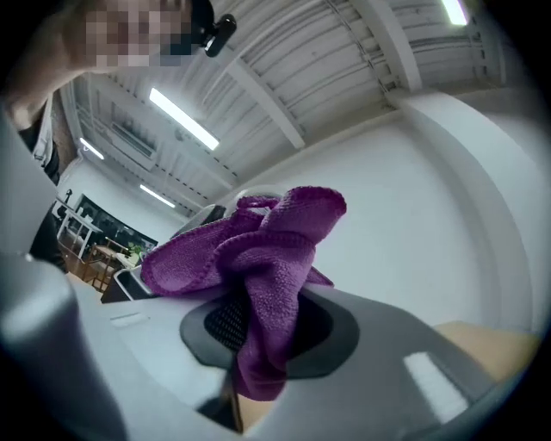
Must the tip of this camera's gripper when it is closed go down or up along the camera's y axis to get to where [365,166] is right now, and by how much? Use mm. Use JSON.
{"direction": "up", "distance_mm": 498}

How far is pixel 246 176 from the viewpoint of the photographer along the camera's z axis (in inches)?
95.88

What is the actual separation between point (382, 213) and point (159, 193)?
16.855 ft

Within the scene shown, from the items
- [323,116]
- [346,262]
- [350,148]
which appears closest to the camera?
[346,262]

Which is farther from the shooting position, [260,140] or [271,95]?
[260,140]

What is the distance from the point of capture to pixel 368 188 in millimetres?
884

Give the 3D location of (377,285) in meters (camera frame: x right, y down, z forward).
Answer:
(0.577, 0.384, 0.564)

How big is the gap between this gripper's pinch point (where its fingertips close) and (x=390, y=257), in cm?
84.9

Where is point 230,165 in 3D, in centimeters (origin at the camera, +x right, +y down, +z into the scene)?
(-87.9, -102.6, 246.5)

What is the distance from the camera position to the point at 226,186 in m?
2.631

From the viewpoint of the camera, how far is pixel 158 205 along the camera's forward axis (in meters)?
3.357

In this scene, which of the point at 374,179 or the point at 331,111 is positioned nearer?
the point at 374,179

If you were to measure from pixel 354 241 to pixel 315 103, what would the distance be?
5.530 ft

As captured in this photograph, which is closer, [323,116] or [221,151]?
[323,116]

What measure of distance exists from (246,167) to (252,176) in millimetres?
381

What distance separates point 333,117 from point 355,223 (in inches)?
58.94

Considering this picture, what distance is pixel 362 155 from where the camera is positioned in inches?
41.57

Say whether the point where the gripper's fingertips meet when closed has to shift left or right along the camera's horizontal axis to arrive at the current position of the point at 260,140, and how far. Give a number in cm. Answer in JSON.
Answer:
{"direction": "left", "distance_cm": 20.9}

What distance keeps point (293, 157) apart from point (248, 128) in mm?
856

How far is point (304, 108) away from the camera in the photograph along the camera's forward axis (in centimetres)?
138.9

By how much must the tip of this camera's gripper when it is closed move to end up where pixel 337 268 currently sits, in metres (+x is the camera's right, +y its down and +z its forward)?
(0.423, 0.288, 0.672)

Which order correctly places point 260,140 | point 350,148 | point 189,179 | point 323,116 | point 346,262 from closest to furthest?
point 346,262, point 350,148, point 323,116, point 260,140, point 189,179

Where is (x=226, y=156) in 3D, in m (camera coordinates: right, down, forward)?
(-0.892, -1.144, 2.271)

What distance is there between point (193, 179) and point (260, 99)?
102.42 inches

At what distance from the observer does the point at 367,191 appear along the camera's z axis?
0.877 metres

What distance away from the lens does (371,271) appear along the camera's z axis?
2.046 ft

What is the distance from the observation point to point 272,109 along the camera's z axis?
1267mm
